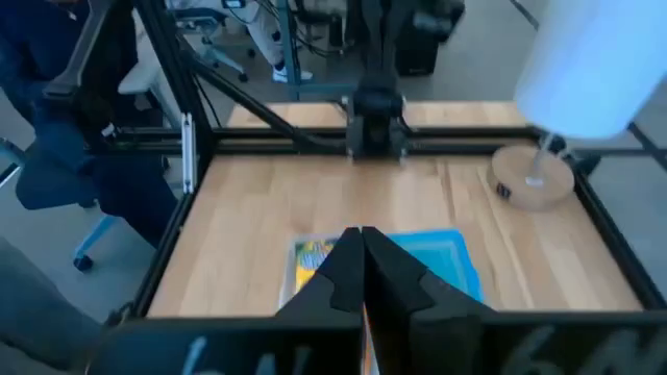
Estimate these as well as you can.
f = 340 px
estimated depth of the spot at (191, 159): 0.646 meters
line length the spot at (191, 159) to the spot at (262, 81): 1.906 meters
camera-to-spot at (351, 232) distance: 0.099 meters
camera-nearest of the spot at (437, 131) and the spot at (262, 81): The spot at (437, 131)
